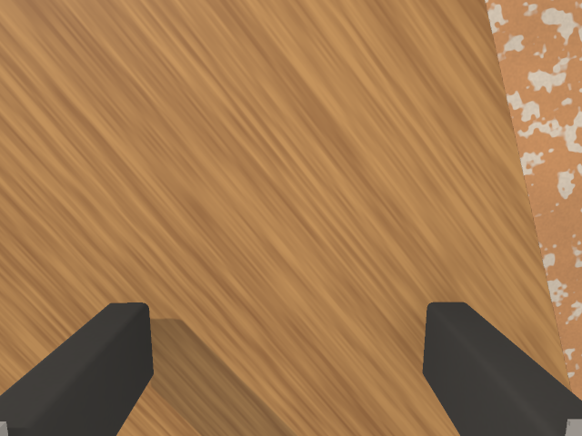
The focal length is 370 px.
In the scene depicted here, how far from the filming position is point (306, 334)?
0.324 ft

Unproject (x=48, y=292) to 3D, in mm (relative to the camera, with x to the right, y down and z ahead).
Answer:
(-64, 20, 98)

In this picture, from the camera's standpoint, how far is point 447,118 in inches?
3.49

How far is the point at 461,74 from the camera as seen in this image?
8.7cm

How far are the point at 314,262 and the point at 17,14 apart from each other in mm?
92

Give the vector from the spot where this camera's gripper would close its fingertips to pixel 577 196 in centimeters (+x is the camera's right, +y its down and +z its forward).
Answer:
(7.2, -3.6, -0.3)

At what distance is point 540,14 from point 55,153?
120mm

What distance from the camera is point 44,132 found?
0.090m

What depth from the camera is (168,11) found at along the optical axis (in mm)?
85

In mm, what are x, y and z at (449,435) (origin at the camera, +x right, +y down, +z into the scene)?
(45, 61, 104)

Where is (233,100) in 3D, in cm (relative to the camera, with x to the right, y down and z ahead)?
(-1.4, -2.8, 8.9)

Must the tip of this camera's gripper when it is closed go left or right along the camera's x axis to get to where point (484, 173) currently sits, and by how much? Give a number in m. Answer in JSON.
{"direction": "right", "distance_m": 0.048}

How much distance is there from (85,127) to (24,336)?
5.9 centimetres

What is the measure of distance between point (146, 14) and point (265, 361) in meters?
0.092

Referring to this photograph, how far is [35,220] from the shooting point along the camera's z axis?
94 millimetres

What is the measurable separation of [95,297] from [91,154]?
37 mm

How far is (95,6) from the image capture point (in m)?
0.085

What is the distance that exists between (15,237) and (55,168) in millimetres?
22

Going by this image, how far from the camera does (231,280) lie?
9.6 cm

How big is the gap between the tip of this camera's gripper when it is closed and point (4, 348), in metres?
0.078

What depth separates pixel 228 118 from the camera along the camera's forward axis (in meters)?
0.089
